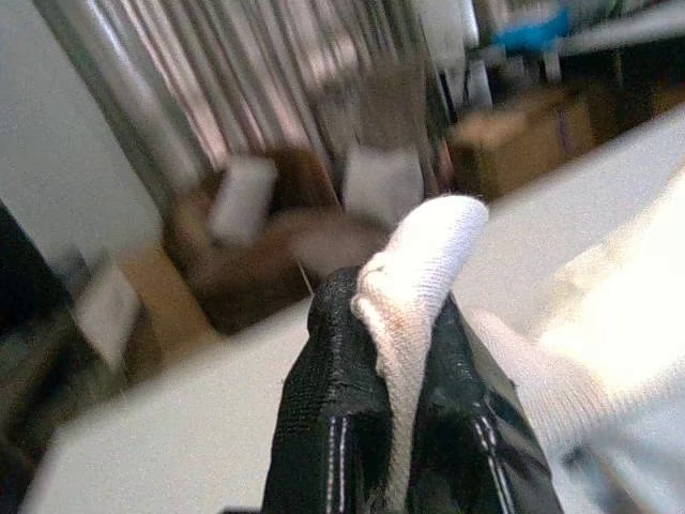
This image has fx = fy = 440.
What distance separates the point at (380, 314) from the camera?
about 0.065 meters
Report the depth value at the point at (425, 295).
about 0.067 meters
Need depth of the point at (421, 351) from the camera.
about 0.062 meters
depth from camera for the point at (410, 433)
about 0.061 meters
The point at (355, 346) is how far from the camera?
about 0.063 meters
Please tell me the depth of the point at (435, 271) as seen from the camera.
about 0.071 meters
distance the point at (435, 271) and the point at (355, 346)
about 0.019 meters
